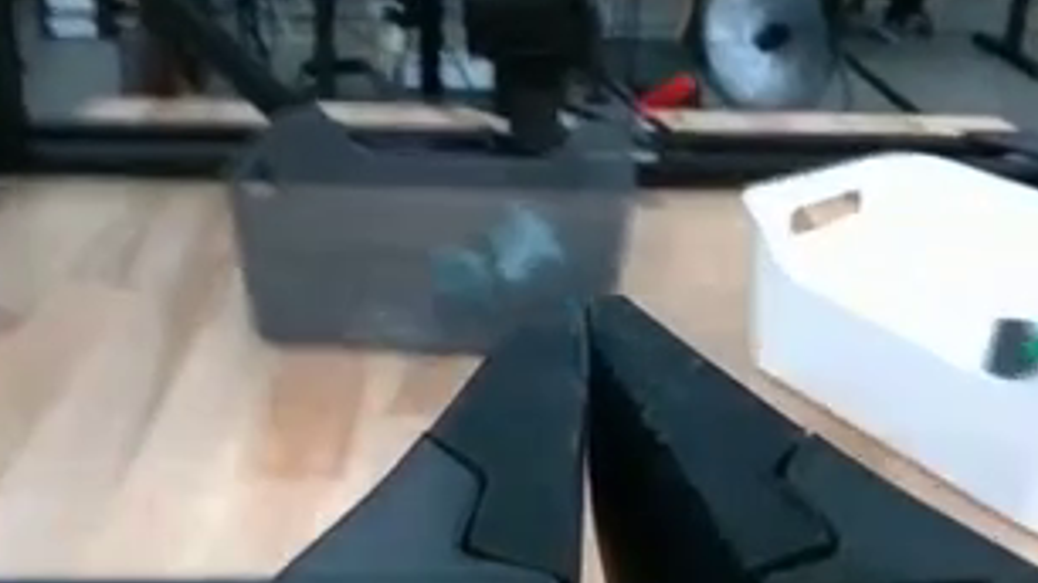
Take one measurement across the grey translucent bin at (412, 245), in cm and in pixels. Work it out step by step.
Physical span ≈ 18.1 cm
Edges: (236, 224), (623, 242)
Apparent span = √((623 - 236)² + (242 - 224)²) = 387 px
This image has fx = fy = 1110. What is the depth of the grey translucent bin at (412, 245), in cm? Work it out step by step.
Depth = focal length · physical span / apparent span = 1110 · 18.1 / 387 = 51.9 cm
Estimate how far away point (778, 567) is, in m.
0.06
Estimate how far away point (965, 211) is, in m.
0.56
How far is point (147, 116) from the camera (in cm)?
85.0
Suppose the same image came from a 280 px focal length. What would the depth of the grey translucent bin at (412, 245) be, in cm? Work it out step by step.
Depth = focal length · physical span / apparent span = 280 · 18.1 / 387 = 13.1 cm
